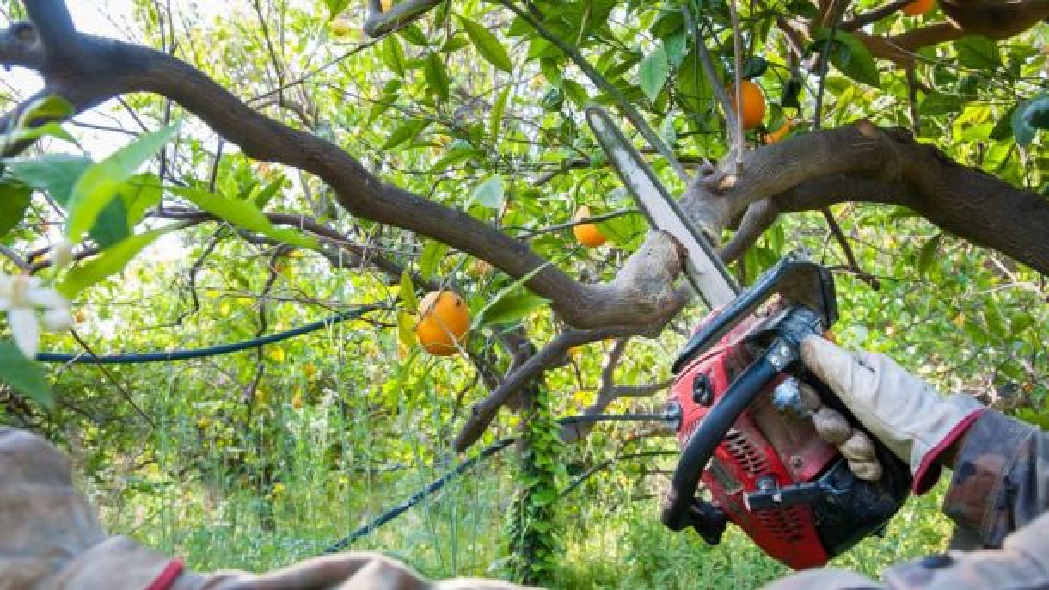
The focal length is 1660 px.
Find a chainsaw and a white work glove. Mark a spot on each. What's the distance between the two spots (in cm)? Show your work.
Chainsaw: pixel (755, 399), depth ~ 178.4 cm
White work glove: pixel (893, 405), depth ~ 164.7 cm
Gap across the image ~ 11.8 cm
Depth gap = 178.4 - 164.7 = 13.7 cm
Distance = sqrt(gap across the image**2 + depth gap**2) = sqrt(11.8**2 + 13.7**2) = 18.1 cm
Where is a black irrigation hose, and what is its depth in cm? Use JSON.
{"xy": [205, 350], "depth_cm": 295.6}
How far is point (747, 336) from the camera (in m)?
1.810
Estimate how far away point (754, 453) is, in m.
1.821
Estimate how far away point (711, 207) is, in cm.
210.3
